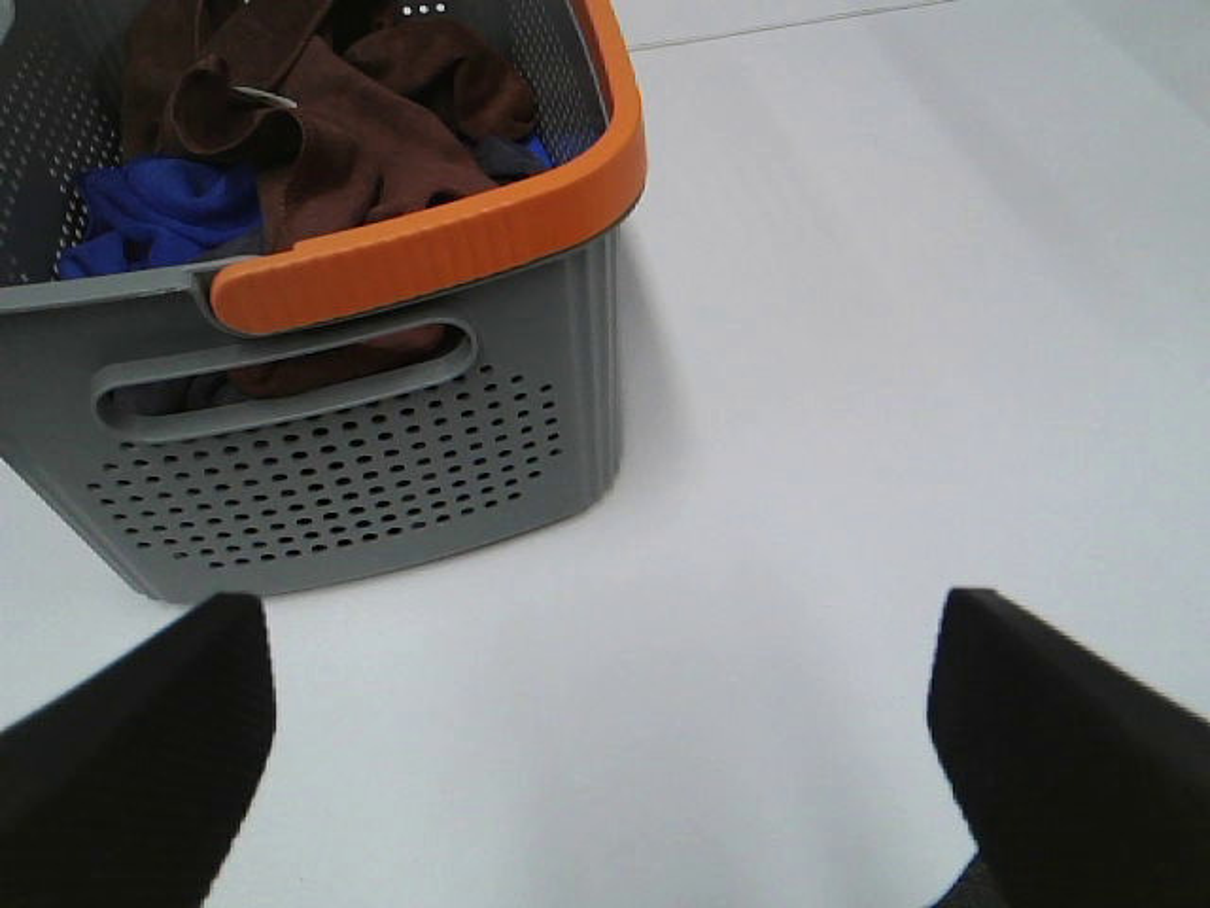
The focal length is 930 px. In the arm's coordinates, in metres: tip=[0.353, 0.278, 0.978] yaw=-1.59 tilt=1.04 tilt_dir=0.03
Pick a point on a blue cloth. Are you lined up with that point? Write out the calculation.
Blue cloth: pixel (161, 209)
Going straight down, the gripper lands: below the picture
Offset right in the picture ~ -0.223 m
Offset up in the picture ~ 0.311 m
Picture right, in the arm's axes = (cos(yaw), sin(yaw)) = (cos(-1.59), sin(-1.59)) = (-0.019, -1.000)
Picture up, in the arm's axes = (-sin(yaw), cos(yaw)) = (1.000, -0.019)
Move = offset right * picture right + offset up * picture up = -0.223 * (-0.019, -1.000) + 0.311 * (1.000, -0.019) = (0.315, 0.217) m
Target = tip + move = (0.353, 0.278) + (0.315, 0.217) = (0.668, 0.495) m
Distance to move = sqrt(0.315**2 + 0.217**2) = 0.383 m
Lined up (within 0.02 m)? 0.383 >= 0.02, so no
